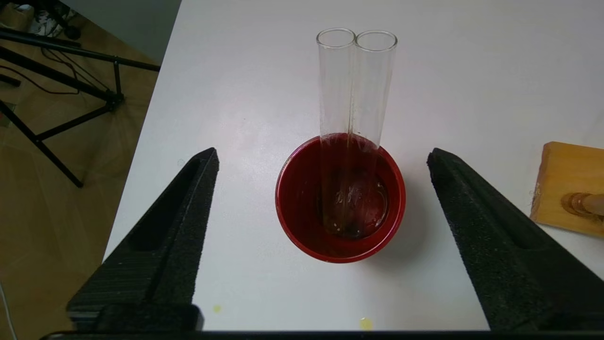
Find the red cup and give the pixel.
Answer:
(341,198)

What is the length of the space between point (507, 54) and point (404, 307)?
0.24m

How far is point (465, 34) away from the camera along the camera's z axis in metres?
0.28

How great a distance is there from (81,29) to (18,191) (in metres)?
0.86

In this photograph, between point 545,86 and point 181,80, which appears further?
point 181,80

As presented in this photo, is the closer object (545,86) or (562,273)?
(562,273)

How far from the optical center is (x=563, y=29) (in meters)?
0.26

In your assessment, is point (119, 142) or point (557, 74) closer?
point (557, 74)

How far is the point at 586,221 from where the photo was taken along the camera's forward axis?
221mm

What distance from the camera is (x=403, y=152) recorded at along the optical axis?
0.902 feet

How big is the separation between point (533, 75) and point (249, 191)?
0.903 feet

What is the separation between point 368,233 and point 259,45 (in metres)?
0.23

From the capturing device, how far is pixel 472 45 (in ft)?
0.90

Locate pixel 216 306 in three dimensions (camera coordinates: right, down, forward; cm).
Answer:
(-8.1, 13.6, 29.8)

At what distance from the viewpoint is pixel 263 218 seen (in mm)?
299

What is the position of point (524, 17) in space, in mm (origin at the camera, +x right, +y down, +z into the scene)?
(199, -132, 266)

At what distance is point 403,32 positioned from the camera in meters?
0.29

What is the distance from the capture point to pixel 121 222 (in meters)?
0.34
